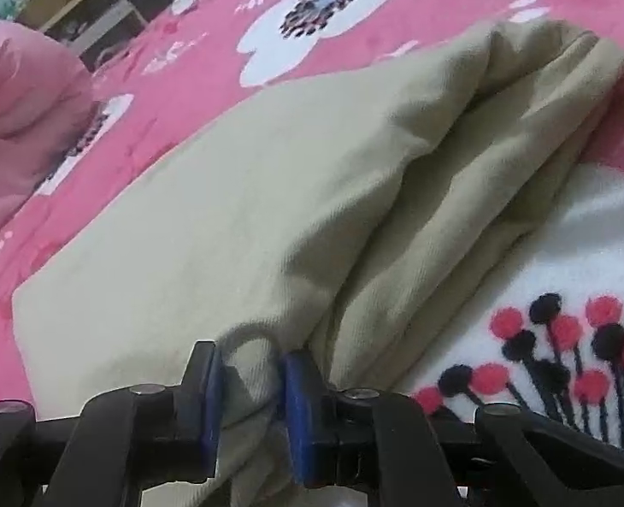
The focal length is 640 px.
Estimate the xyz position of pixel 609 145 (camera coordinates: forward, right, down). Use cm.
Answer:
(19.8, 10.1, -3.5)

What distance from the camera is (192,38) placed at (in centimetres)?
83.0

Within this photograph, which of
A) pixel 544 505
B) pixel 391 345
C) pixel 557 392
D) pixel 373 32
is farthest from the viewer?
pixel 373 32

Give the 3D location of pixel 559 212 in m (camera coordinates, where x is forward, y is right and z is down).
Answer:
(0.192, 0.078, -0.012)

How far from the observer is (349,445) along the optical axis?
0.338 feet

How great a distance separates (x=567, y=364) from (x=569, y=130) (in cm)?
8.0

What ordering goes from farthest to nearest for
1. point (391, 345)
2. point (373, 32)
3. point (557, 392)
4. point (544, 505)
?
point (373, 32)
point (391, 345)
point (557, 392)
point (544, 505)

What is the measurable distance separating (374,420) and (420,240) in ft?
0.28

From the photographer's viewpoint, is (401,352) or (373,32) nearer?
(401,352)

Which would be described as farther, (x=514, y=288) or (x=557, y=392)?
(x=514, y=288)

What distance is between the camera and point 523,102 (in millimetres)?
199

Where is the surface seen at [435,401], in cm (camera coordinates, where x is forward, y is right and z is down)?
(17.0, 3.4, 4.0)

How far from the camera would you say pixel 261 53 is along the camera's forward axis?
57.4 centimetres

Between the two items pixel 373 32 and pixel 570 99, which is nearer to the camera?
pixel 570 99

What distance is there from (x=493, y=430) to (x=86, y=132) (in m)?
0.81

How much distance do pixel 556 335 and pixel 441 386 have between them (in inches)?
1.35

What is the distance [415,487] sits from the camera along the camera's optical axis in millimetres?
78

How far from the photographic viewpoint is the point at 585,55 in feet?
0.67

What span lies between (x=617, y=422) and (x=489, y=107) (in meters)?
0.11

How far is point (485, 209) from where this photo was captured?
18.2cm

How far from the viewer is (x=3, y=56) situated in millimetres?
700

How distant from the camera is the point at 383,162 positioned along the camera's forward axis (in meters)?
0.19
